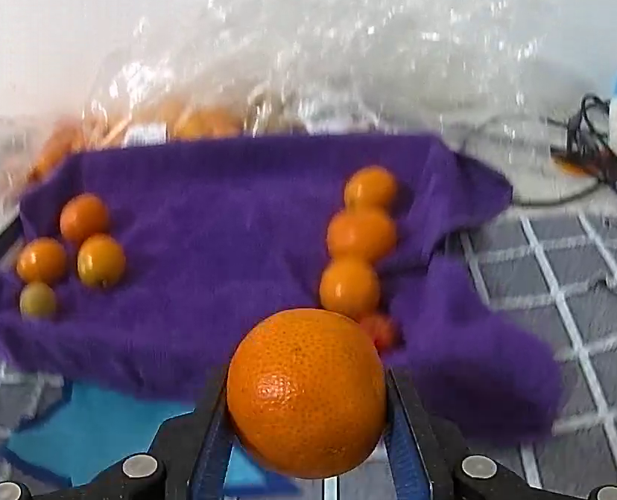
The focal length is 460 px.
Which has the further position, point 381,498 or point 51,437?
point 51,437

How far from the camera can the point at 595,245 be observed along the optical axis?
0.243 metres

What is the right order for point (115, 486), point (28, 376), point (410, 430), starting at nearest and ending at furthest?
point (115, 486)
point (410, 430)
point (28, 376)

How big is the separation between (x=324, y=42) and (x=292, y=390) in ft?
1.212

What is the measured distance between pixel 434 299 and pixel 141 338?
13.6cm

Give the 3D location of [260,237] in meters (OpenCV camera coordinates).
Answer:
(-0.031, -0.008, 0.300)

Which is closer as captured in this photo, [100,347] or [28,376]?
[100,347]

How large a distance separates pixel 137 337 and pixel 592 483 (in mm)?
213

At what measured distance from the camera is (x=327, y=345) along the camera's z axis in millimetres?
100

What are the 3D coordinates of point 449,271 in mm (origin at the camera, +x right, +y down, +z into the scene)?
(66, 10, 208)

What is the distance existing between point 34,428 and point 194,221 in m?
0.181

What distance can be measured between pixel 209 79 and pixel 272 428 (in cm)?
39.6

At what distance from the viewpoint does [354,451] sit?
9.5 cm

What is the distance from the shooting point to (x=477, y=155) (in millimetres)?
345

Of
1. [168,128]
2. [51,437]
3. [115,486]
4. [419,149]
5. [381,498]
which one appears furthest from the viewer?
[168,128]

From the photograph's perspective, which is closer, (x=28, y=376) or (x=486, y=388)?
(x=486, y=388)

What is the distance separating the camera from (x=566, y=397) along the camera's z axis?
0.180 meters

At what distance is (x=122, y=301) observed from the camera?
0.270 metres

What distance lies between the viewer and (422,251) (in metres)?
0.236

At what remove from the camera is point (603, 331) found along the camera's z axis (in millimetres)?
198

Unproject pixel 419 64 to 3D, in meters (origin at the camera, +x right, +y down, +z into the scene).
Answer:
(0.097, -0.163, 0.371)

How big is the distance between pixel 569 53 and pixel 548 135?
0.145 meters

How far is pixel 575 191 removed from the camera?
0.300m
